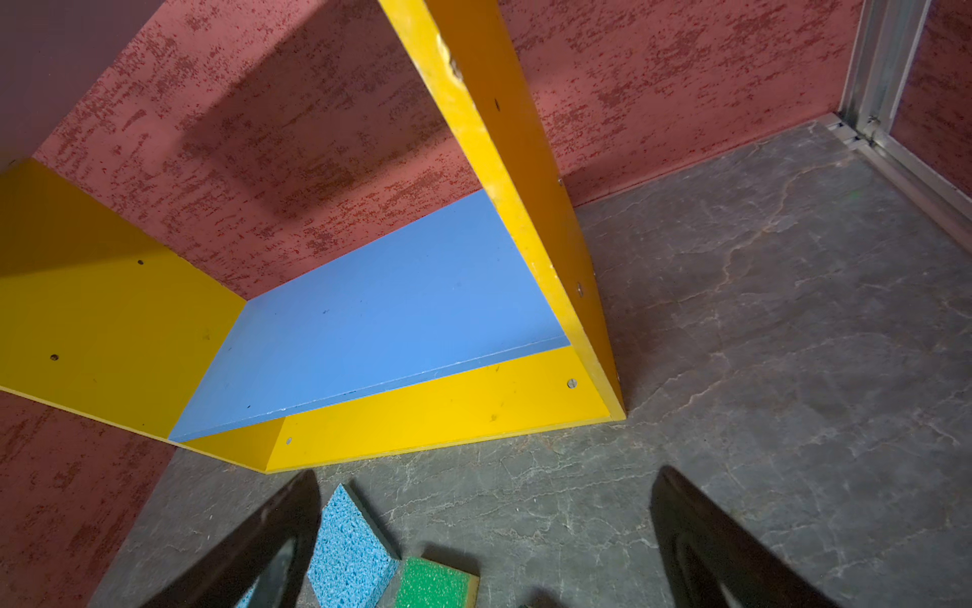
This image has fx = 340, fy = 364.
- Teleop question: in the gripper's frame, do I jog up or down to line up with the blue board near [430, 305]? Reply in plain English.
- In the tool frame, the vertical direction toward the blue board near [430, 305] is down.
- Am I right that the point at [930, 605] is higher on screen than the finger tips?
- No.
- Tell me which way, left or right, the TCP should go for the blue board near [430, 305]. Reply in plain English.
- Aligning the TCP with the blue board near [430, 305] requires a shift to the left.
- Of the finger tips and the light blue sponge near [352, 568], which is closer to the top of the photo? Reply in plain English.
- The finger tips are closer to the top edge than the light blue sponge near [352, 568].
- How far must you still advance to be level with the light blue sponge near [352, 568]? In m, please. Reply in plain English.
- Looking down the gripper's axis, the fingertips are behind the light blue sponge near [352, 568] by 0.131 m.
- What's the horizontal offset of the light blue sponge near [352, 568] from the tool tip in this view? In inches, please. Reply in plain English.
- The lateral offset of the light blue sponge near [352, 568] from the gripper fingertips is 4.9 in to the left.
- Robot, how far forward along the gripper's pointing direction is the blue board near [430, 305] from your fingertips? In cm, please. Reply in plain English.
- The approach-axis offset between the TCP and the blue board near [430, 305] is 20.6 cm.
